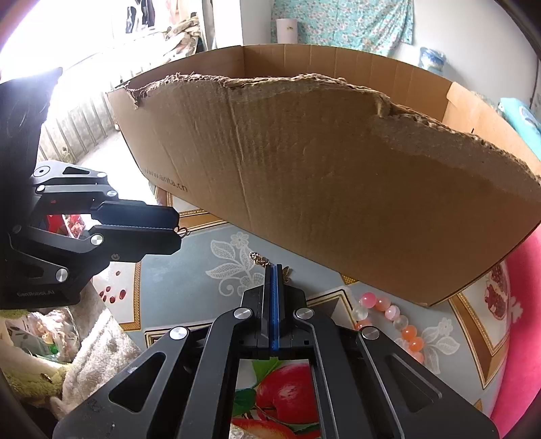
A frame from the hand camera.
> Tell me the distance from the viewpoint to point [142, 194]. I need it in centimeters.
18.1 centimeters
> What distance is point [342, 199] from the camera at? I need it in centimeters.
7.9 centimeters
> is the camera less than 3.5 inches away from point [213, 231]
no
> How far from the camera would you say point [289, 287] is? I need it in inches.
3.8 inches
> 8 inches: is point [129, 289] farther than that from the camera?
no
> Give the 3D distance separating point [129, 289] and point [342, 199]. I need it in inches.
5.9 inches
